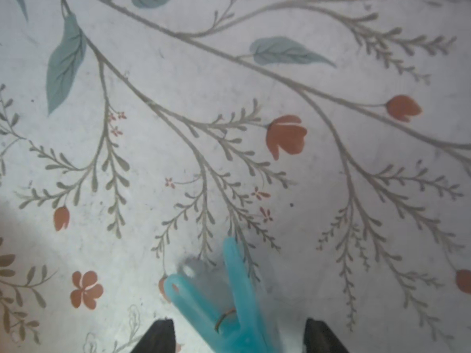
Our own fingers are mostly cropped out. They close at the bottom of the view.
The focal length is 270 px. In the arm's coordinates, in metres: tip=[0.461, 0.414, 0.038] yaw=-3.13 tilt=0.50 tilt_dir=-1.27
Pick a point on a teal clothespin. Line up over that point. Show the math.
Teal clothespin: at (251, 343)
Where the gripper would land: (241, 330)
Error right in the image: about 0.004 m
Error up in the image: about -0.005 m
Image right, in the arm's axes = (cos(yaw), sin(yaw)) = (cos(-3.13), sin(-3.13)) = (-1.000, -0.012)
Image up, in the arm's axes = (-sin(yaw), cos(yaw)) = (0.012, -1.000)
Move = error right * image right + error up * image up = 0.004 * (-1.000, -0.012) + (-0.005) * (0.012, -1.000) = (-0.004, 0.005) m
New position = tip + move = (0.461, 0.414) + (-0.004, 0.005) = (0.457, 0.419) m
Length of the move = sqrt((-0.004)^2 + 0.005^2) = 0.006 m
Lined up before the move (within 0.02 m)? 0.006 < 0.02, so yes
